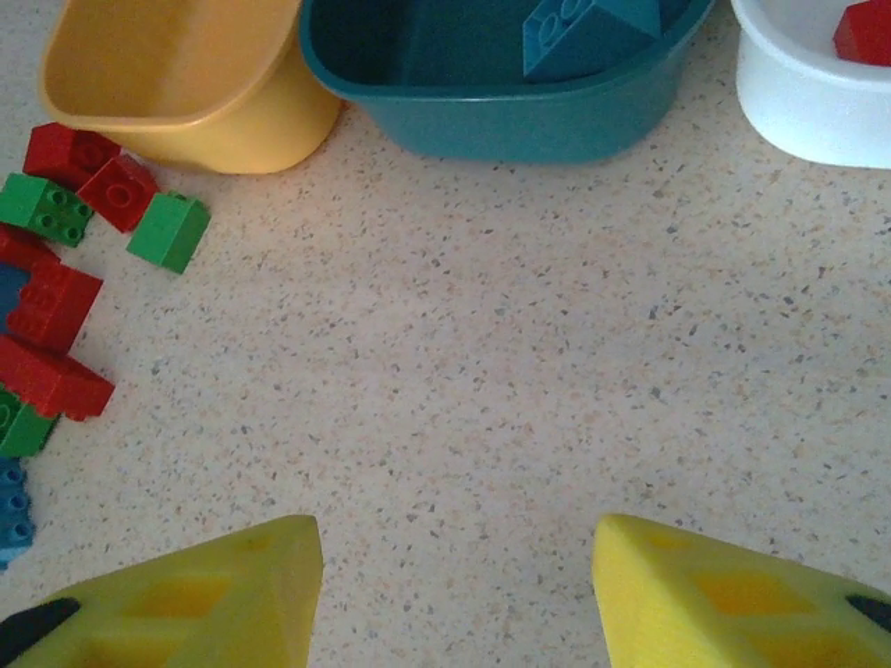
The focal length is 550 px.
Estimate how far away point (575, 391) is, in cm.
21.8
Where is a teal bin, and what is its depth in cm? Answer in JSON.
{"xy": [432, 68], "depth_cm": 28.1}
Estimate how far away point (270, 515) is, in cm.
24.9
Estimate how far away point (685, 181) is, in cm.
22.5
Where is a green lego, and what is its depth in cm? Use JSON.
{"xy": [171, 228], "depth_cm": 29.7}
